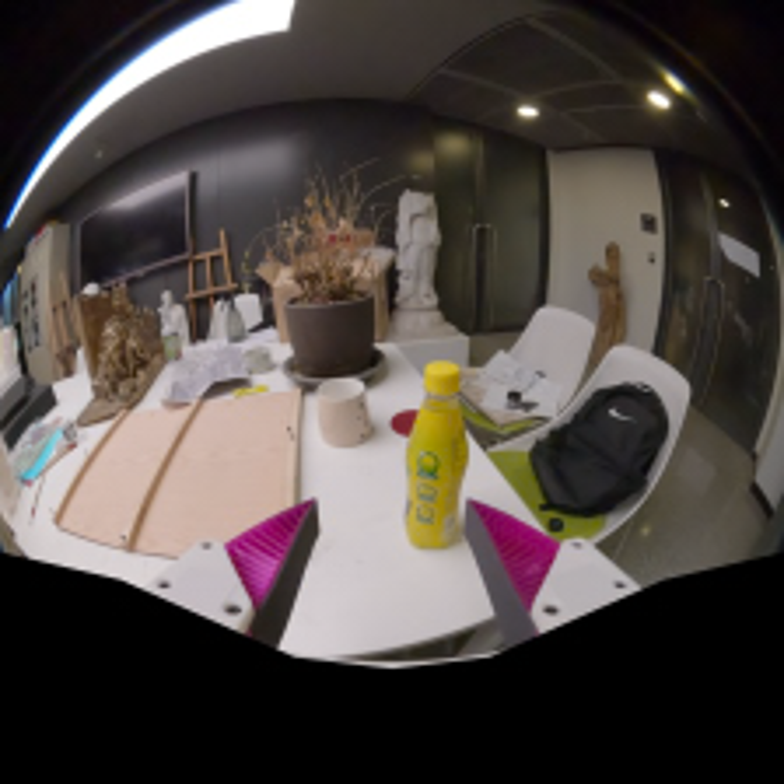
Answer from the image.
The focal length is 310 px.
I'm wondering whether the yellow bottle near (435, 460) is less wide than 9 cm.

Yes.

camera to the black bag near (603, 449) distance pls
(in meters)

About 0.673 m.

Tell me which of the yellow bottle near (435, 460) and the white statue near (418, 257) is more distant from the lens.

The white statue.

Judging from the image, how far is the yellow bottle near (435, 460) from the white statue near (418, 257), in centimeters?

About 235.9 cm.

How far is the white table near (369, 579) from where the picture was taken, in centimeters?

About 30.2 cm.

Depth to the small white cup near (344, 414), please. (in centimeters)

About 50.2 cm.

